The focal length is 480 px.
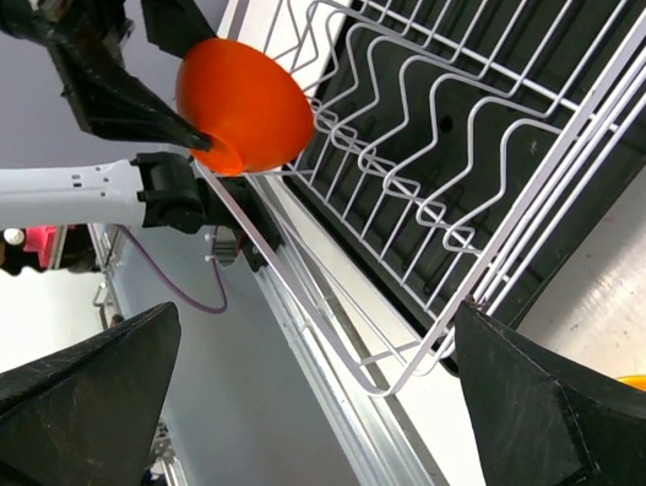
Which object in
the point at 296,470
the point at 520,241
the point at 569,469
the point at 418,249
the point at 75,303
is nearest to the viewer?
the point at 569,469

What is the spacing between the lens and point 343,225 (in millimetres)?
449

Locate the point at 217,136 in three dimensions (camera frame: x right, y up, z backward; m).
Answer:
(-0.075, 0.075, -0.345)

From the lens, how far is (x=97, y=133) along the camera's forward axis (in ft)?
1.087

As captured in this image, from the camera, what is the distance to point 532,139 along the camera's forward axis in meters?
0.337

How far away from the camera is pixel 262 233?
62.4cm

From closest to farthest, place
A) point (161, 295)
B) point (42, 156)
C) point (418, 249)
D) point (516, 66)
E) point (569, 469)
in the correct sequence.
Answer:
point (569, 469) → point (516, 66) → point (418, 249) → point (42, 156) → point (161, 295)

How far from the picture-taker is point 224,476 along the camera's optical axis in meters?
0.710

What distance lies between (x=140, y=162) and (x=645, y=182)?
48.8 centimetres

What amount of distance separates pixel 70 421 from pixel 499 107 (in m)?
0.350

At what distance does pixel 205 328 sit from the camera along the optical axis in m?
0.760

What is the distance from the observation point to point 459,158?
1.266 ft

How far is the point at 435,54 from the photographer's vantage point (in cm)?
40.1

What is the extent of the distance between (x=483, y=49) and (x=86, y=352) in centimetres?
35.9

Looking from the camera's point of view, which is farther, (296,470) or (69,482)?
(296,470)

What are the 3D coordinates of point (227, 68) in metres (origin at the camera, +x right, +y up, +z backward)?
(-0.066, 0.121, -0.336)

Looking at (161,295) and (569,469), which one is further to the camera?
(161,295)

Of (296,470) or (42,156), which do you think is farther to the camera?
(42,156)

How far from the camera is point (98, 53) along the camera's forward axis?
0.916ft

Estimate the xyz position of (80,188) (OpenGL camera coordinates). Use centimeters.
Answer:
(-25.6, 5.7, -51.2)

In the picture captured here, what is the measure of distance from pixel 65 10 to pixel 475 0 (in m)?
0.285

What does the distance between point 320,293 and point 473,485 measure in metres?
0.246
